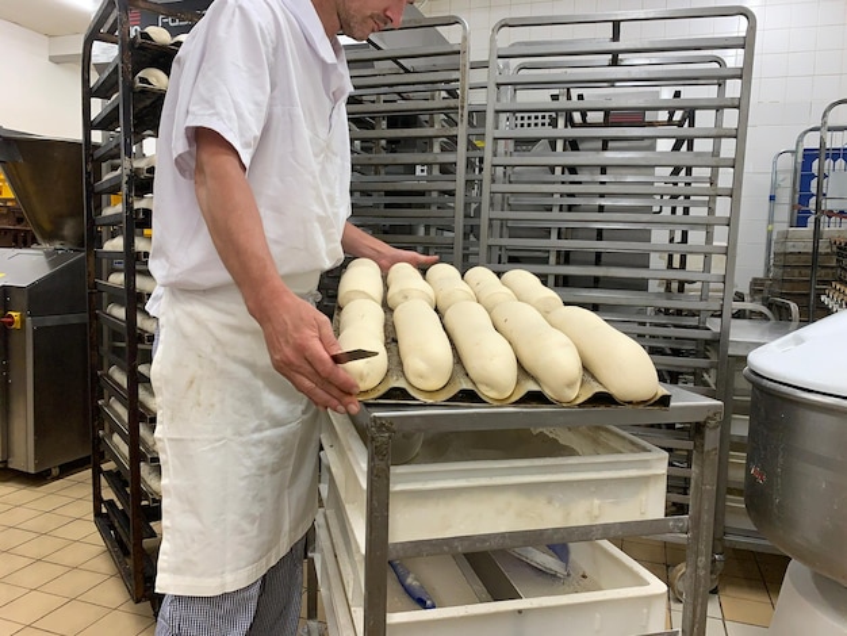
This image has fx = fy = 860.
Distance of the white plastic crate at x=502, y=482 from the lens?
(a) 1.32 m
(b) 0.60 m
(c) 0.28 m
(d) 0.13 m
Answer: a
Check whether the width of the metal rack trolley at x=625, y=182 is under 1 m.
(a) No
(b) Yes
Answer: b
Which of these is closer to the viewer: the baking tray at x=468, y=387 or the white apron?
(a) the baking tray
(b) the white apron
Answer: a
